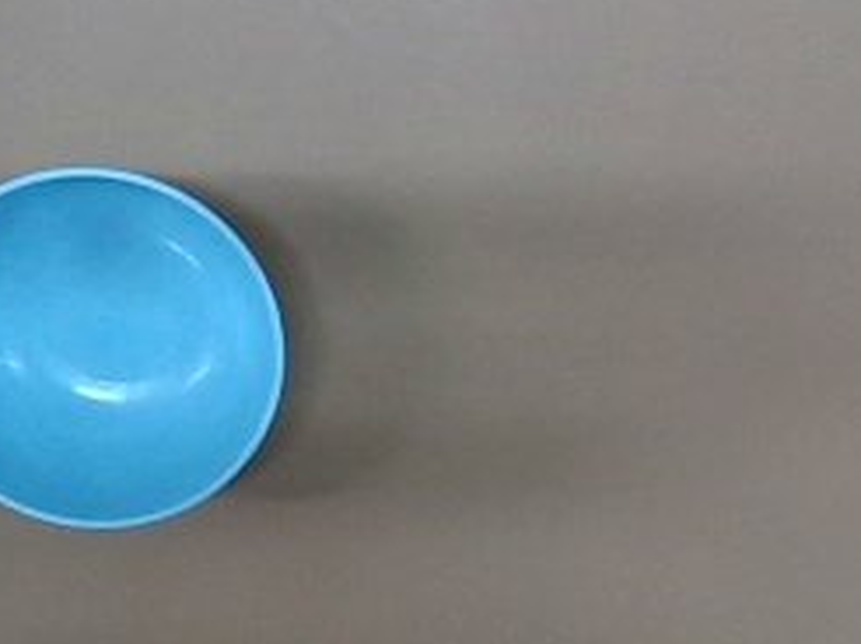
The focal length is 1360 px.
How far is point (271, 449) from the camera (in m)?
0.56
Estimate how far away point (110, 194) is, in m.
0.50
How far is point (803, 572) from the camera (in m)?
0.59
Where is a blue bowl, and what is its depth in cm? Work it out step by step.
Pixel: (92, 327)
Endpoints: (91, 169), (91, 526)
Size in pixels = 526 - 169 = 357 px
True size ≈ 13.2 cm
Distance = focal length * true size / size in pixels = 1360 * 13.2 / 357 = 50.3 cm
